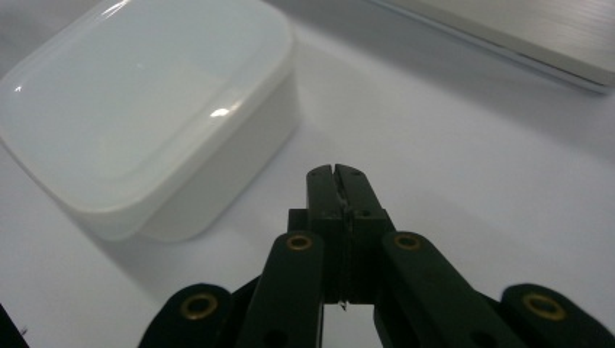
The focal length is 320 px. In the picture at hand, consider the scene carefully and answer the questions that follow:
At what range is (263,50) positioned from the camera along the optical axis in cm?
13.8

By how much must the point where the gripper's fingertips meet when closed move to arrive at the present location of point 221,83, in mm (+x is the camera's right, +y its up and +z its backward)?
(-45, 45, -20)

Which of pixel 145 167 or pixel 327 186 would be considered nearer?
pixel 327 186

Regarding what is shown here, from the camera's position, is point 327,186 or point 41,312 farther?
point 41,312

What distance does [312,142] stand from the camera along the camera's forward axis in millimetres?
191

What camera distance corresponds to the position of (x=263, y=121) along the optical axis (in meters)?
0.168

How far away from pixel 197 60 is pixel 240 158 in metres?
0.052

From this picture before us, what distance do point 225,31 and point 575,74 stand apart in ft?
0.659

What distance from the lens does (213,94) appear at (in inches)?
5.13

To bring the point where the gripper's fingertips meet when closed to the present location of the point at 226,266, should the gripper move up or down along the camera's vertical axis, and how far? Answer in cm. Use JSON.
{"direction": "down", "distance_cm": 4.2}

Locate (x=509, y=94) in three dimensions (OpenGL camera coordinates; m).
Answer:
(0.124, 0.048, -0.191)

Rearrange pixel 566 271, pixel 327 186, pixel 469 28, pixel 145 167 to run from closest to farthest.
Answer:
pixel 327 186, pixel 145 167, pixel 566 271, pixel 469 28

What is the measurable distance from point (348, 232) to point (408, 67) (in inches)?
6.47

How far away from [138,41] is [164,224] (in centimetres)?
8.8

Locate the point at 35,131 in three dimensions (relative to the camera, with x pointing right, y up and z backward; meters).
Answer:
(-0.115, 0.018, -0.133)

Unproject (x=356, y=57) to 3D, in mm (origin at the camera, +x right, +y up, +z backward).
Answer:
(34, 80, -216)

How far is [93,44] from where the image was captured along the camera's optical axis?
15.3cm

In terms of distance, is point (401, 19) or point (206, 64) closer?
point (206, 64)

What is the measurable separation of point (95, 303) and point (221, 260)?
0.224 ft

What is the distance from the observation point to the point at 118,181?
0.383 ft

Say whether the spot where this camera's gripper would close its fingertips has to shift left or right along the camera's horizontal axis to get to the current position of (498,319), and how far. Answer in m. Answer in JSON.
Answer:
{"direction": "right", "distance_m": 0.022}

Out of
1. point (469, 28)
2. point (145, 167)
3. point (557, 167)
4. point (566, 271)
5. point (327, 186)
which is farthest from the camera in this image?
point (469, 28)

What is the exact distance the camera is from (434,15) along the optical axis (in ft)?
0.688

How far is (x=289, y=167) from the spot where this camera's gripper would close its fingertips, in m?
0.077

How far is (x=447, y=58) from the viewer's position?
0.680ft

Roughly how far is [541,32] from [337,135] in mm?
139

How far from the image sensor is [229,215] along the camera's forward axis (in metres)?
0.176
